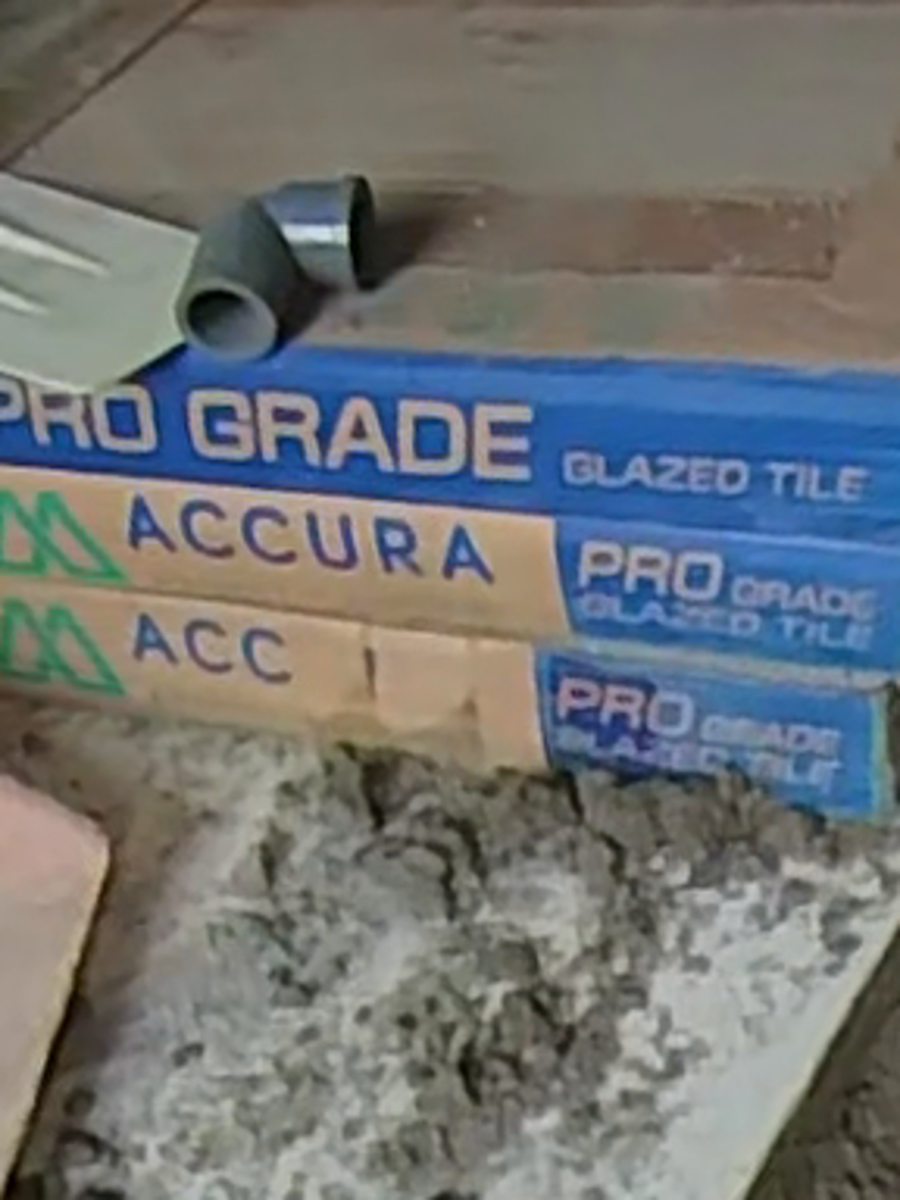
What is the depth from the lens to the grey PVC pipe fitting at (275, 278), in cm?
59.3
